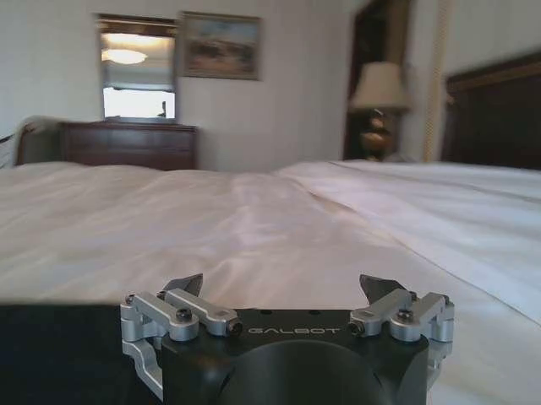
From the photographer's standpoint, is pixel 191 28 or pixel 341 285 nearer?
pixel 341 285

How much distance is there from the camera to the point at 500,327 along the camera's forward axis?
295 mm

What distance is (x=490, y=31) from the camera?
5.518ft

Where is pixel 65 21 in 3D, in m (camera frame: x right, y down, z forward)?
(-1.906, -1.749, 3.110)

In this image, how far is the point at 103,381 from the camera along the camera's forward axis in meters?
0.210

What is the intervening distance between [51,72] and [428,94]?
3358 millimetres

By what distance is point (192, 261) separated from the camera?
452 millimetres

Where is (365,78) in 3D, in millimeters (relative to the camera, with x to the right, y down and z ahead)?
(699, -893, 2322)

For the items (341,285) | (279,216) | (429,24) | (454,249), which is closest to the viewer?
(341,285)

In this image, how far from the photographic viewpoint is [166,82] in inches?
131.04

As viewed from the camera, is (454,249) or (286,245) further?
(286,245)

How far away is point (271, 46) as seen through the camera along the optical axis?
3.425 meters

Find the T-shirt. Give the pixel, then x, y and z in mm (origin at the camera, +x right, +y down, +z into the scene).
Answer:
(59,355), at (-148, 108, 234)

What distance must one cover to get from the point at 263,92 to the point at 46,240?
10.788 ft

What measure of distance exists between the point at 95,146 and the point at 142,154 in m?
0.402

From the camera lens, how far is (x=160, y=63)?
3.281 m

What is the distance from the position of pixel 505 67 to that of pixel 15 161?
3295 millimetres

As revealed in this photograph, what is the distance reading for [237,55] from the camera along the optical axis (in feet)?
11.115
